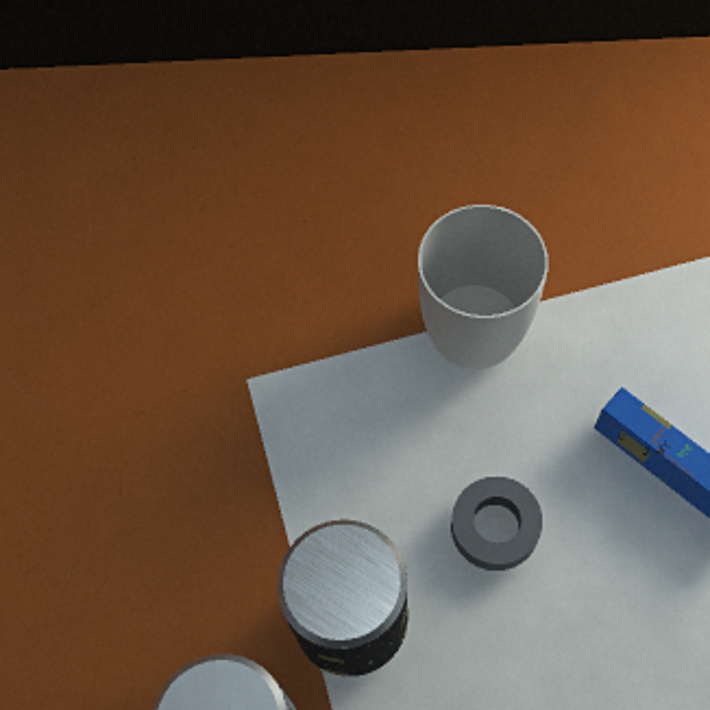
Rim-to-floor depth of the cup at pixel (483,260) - 9.4 centimetres
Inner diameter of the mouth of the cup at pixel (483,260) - 8.1 centimetres
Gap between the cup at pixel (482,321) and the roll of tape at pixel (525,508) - 8.3 centimetres
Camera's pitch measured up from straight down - 25 degrees
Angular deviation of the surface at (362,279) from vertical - 90 degrees
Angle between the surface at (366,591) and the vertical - 90 degrees
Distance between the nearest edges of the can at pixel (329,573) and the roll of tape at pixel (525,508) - 4.8 centimetres
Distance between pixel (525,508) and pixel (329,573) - 16.6 centimetres
